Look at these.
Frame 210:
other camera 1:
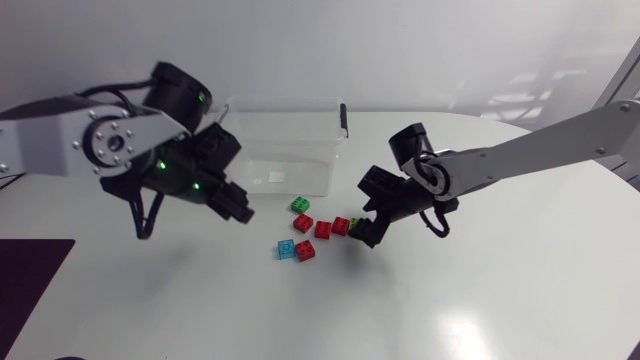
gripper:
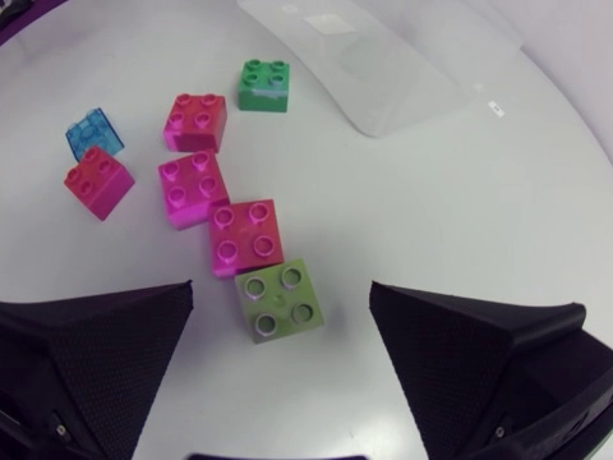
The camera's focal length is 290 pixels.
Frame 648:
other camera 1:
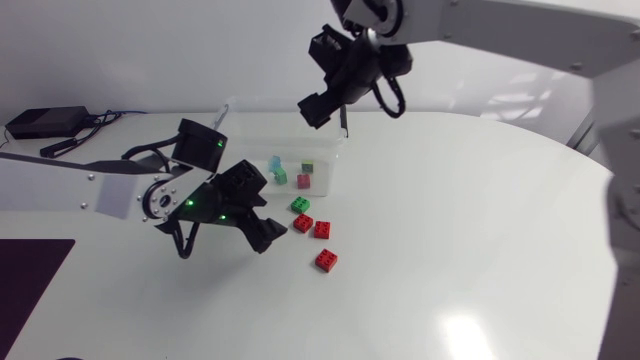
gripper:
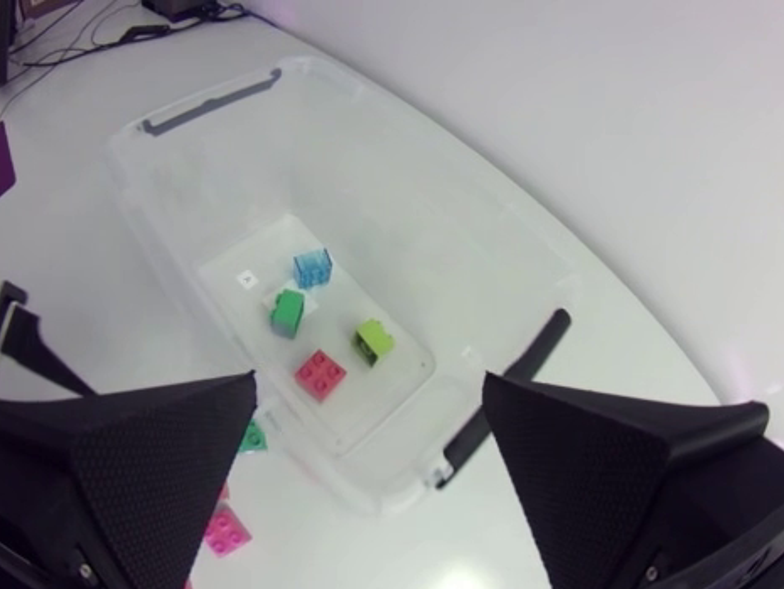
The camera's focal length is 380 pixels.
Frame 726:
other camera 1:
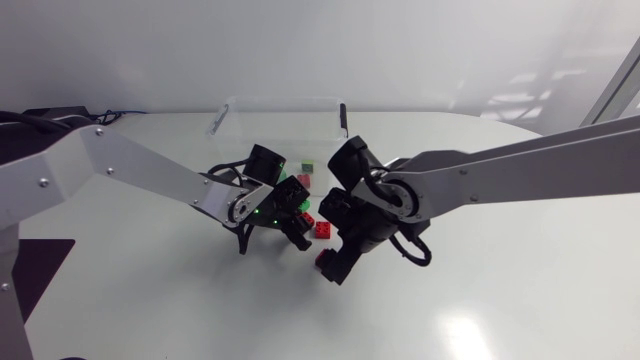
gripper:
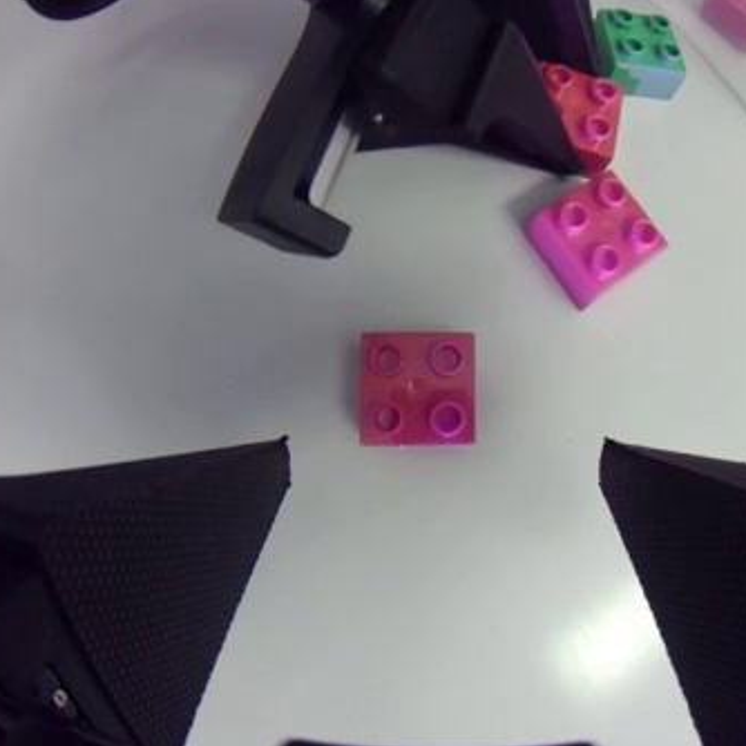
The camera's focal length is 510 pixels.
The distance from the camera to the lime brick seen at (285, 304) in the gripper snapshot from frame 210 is 12 centimetres.
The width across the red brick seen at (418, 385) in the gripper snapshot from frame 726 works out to 3 centimetres.
